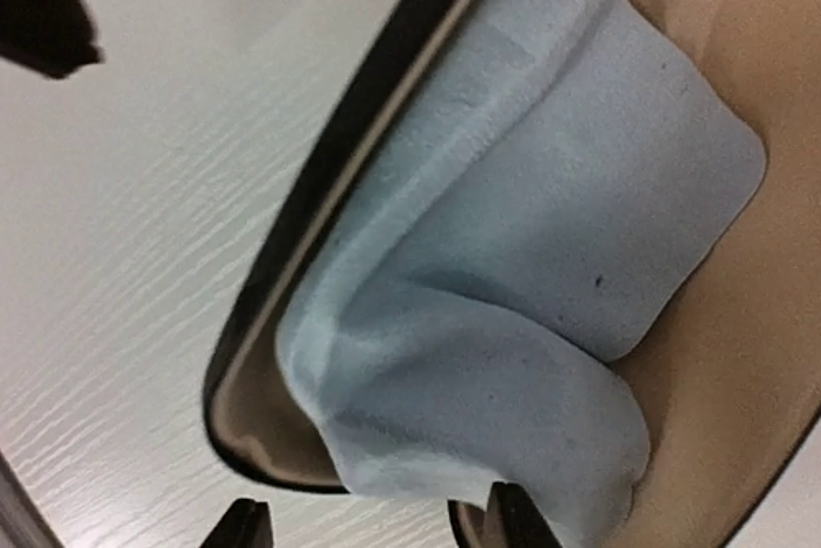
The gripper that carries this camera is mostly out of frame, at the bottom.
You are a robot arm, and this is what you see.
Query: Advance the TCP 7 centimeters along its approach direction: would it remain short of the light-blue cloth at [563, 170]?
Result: no
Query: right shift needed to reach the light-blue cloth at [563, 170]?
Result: yes
